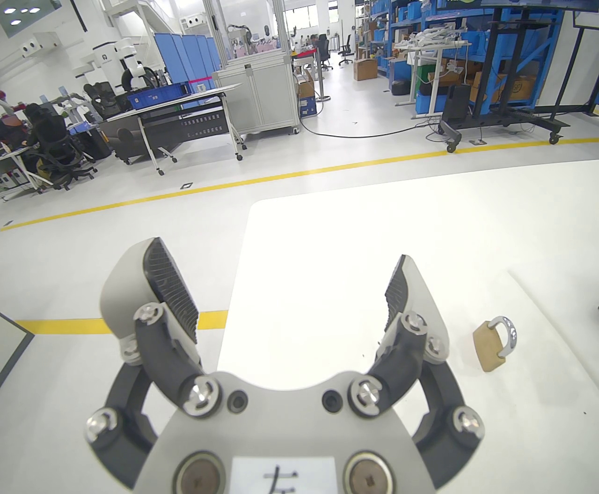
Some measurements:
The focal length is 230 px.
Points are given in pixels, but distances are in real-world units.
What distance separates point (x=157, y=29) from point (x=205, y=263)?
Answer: 5.88 m
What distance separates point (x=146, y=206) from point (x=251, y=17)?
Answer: 2.67 m
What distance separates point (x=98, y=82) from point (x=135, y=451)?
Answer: 4.98 m
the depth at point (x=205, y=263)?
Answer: 1.56 m
